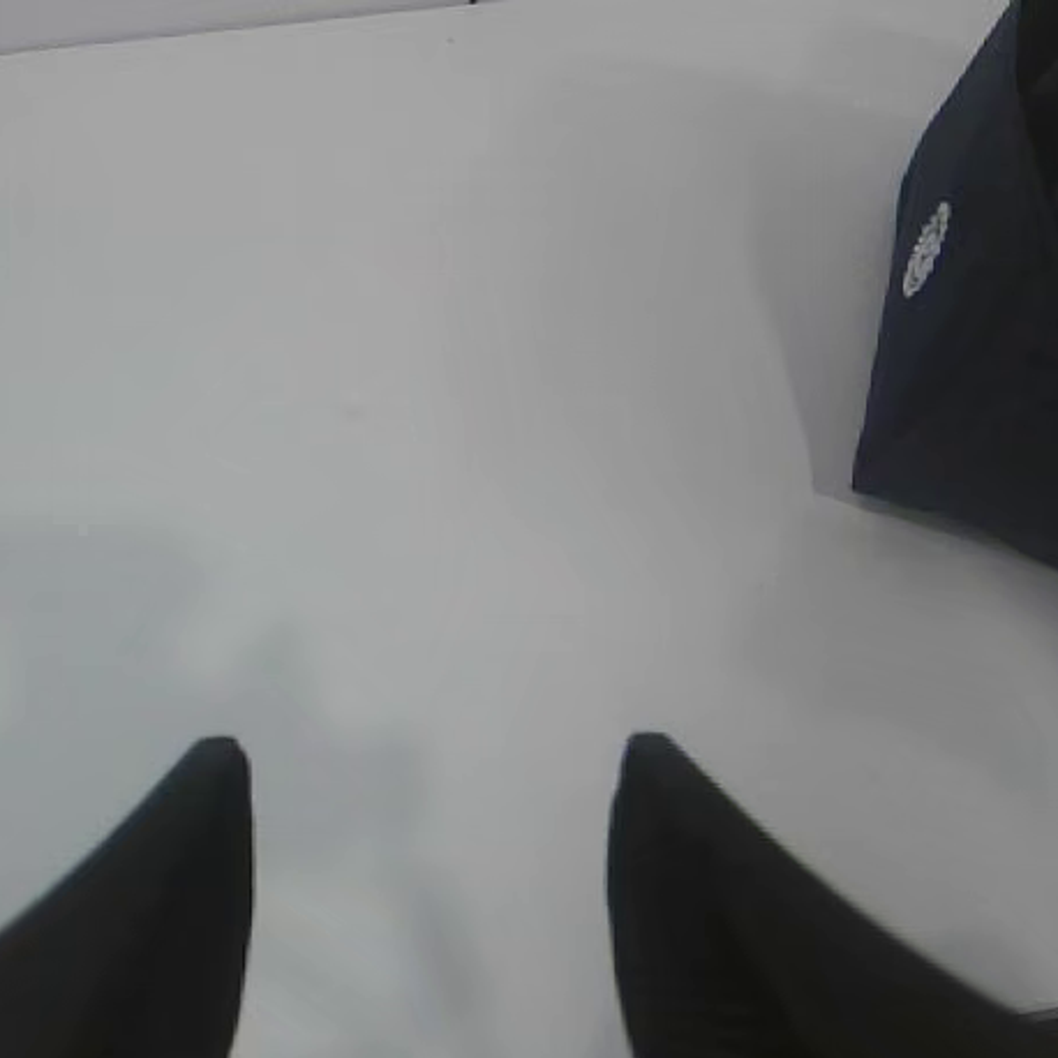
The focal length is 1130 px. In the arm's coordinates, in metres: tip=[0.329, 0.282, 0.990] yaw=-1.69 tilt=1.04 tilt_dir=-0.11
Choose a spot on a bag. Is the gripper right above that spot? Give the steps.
Bag: pixel (1019, 345)
Where the gripper would land: below the picture
Gap right in the picture ≈ 0.174 m
Gap up in the picture ≈ 0.201 m
Picture right, in the arm's axes = (cos(yaw), sin(yaw)) = (cos(-1.69), sin(-1.69)) = (-0.119, -0.993)
Picture up, in the arm's axes = (-sin(yaw), cos(yaw)) = (0.993, -0.119)
Move = gap right × picture right + gap up × picture up = 0.174 × (-0.119, -0.993) + 0.201 × (0.993, -0.119) = (0.179, -0.197) m
Target = tip + move = (0.329, 0.282) + (0.179, -0.197) = (0.508, 0.085) m
Distance to move = √(0.179² + (-0.197)²) = 0.266 m
Lined up (within 0.02 m)? 0.266 ≥ 0.02, so no
